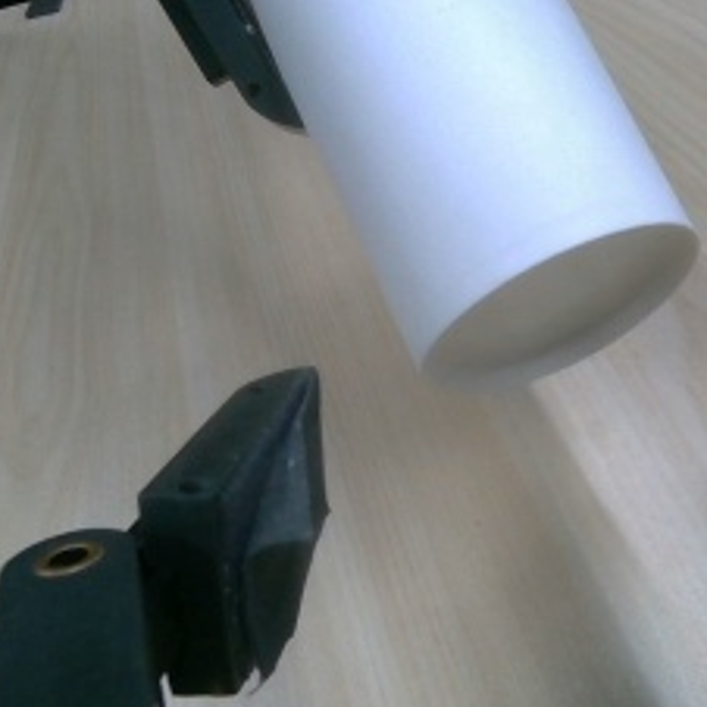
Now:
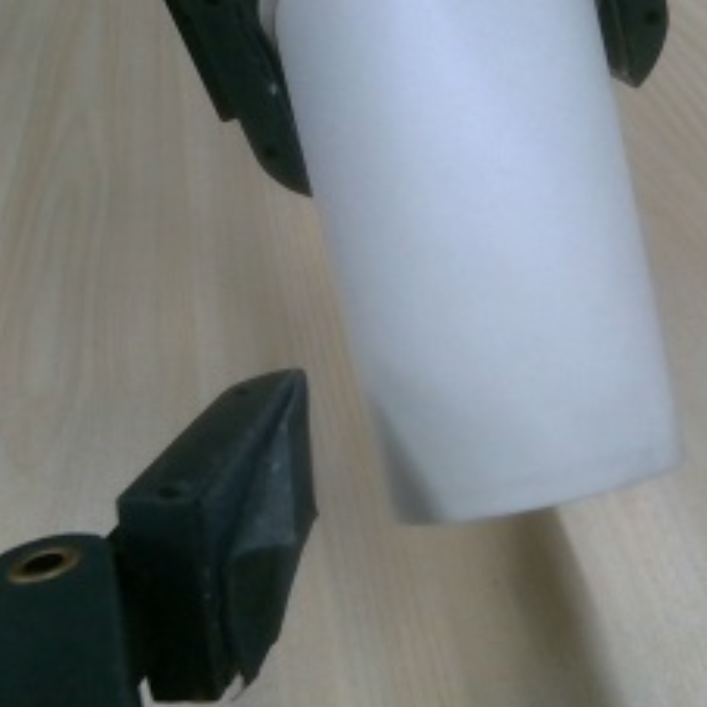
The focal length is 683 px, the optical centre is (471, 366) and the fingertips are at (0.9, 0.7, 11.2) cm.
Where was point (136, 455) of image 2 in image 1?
[132, 458]
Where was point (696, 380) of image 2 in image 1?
[655, 324]
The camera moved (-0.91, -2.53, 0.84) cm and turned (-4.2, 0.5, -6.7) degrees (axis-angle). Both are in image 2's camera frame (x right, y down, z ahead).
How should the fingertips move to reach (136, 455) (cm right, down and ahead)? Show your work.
Match in image 1: (132, 458)
Lens distortion: small
Without the rotation = (132, 458) rotated by (4.2, -0.5, 6.7) degrees = (121, 367)
Parallax in y = 367 − 455 = -88 px
Pixels from centre = 367 − 366 = 1 px
Depth = (focal length × move down − pixels from centre × move ahead) / parallax = (683 × (-2.53) − 1 × 0.84) / (-88) = (-1727.99 − 0.84) / (-88) = -1728.83 / (-88) = 19.6 cm
Right of the camera = (x − centre x) × depth / focal length = (136 − 471) × 19.6 / 683 = -9.6 cm
Down from the camera = (y − centre y) × depth / focal length = (455 − 366) × 19.6 / 683 = 2.6 cm
Offset = (right, down, depth) − fingertips = (-9.6, 2.6, 19.6) − (0.9, 0.7, 11.2) = (-10.5, 1.9, 8.4) cm
Between the fingers? no
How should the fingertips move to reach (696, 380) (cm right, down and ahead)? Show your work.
Match in image 1: (655, 324)
Lens distortion: small
Without the rotation = (655, 324) rotated by (4.2, -0.5, 6.7) degrees = (656, 295)
Parallax in y = 295 − 380 = -85 px
Pixels from centre = 295 − 366 = -71 px
Depth = (focal length × move down − pixels from centre × move ahead) / parallax = (683 × (-2.53) − (-71) × 0.84) / (-85) = (-1727.99 − (-59.64)) / (-85) = -1668.35 / (-85) = 19.6 cm
Right of the camera = (x − centre x) × depth / focal length = (696 − 471) × 19.6 / 683 = 6.5 cm
Down from the camera = (y − centre y) × depth / focal length = (380 − 366) × 19.6 / 683 = 0.4 cm
Offset = (right, down, depth) − fingertips = (6.5, 0.4, 19.6) − (0.9, 0.7, 11.2) = (5.6, -0.3, 8.4) cm
Between the fingers? no
